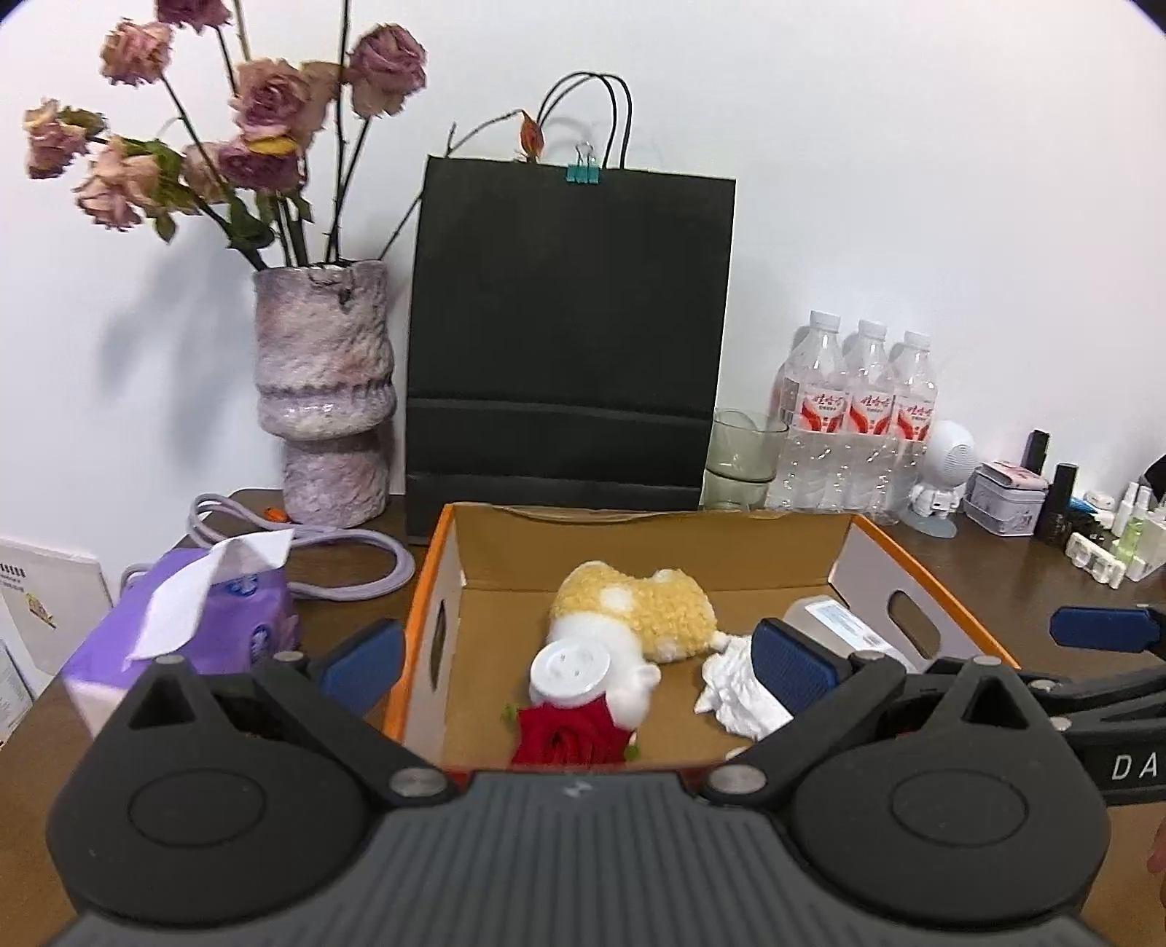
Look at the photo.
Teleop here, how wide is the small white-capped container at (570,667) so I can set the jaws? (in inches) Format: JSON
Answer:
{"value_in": 1.6}
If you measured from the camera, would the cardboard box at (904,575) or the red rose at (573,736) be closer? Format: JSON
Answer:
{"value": "red rose"}
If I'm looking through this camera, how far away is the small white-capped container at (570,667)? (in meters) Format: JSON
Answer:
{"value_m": 0.267}
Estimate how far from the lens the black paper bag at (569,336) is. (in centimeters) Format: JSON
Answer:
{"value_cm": 41.9}
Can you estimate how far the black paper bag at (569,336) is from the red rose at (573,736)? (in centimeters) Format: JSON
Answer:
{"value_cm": 29.9}
